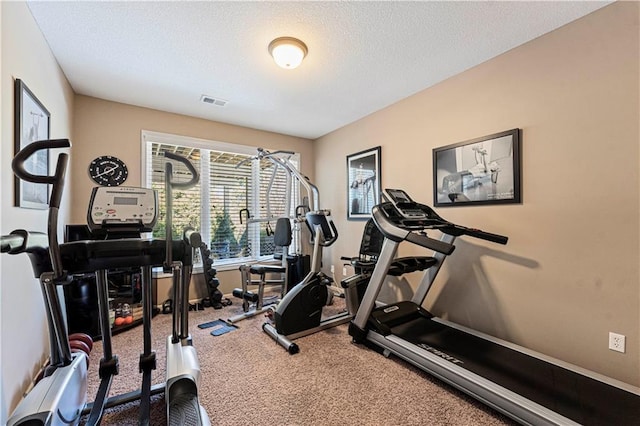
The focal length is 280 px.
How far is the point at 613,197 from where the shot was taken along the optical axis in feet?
6.09

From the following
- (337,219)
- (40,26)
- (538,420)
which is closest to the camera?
(538,420)

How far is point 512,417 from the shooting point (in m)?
1.53

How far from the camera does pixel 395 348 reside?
222 centimetres

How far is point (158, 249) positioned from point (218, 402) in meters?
1.03

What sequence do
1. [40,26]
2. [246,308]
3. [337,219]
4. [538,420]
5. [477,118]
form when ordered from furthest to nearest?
[337,219]
[246,308]
[477,118]
[40,26]
[538,420]

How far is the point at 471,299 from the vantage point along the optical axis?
8.65 feet

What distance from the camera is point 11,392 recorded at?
157 centimetres

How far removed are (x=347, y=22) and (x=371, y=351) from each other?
258 centimetres

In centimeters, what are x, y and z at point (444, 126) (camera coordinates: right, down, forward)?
(127, -88, 290)

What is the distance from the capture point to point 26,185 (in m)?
1.81

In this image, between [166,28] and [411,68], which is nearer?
[166,28]

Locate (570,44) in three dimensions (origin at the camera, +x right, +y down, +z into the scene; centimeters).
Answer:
(182, -122, 206)

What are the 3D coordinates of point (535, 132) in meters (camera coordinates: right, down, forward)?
(1.70, -0.63, 2.24)

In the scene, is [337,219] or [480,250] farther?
[337,219]

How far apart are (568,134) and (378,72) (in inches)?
63.2

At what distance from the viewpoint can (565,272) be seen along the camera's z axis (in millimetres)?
2070

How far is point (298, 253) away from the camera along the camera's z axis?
159 inches

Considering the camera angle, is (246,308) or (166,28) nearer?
(166,28)

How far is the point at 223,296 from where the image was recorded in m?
3.99

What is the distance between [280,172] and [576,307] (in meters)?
3.91

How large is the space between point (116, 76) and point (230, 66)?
115 centimetres

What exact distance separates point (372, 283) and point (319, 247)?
2.27 feet
